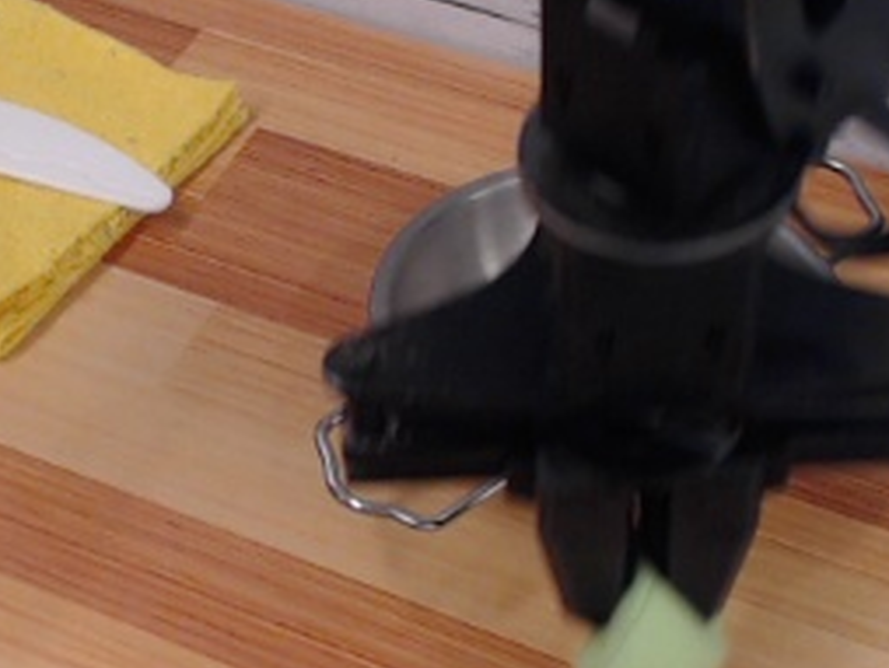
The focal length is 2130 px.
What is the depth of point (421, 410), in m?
0.359
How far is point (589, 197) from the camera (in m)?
0.300
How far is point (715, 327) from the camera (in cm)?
31.7
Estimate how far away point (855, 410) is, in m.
0.347
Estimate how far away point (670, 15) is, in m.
0.272
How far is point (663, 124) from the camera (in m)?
0.281
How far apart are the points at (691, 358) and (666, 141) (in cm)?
5.1
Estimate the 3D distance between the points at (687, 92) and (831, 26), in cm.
1.9
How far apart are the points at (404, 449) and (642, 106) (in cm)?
9.0
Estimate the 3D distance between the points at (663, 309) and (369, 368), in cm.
5.1
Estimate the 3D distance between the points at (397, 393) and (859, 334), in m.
0.073
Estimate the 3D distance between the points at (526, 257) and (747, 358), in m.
0.045
